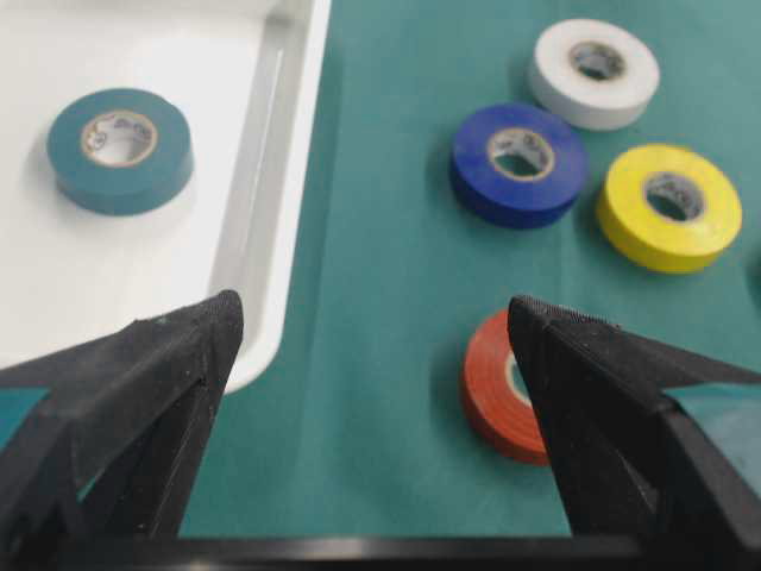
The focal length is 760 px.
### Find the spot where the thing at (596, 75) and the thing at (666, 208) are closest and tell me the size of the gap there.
0.028 m

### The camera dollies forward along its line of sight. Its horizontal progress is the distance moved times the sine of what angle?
31°

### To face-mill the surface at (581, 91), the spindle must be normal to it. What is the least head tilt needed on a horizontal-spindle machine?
89°

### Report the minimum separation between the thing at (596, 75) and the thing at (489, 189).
0.018 m

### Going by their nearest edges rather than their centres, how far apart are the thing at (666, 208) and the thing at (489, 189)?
0.010 m

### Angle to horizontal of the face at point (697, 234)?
1°

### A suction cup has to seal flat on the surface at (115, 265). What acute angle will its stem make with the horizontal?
89°

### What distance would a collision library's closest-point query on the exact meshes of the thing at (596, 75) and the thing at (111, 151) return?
0.202 m

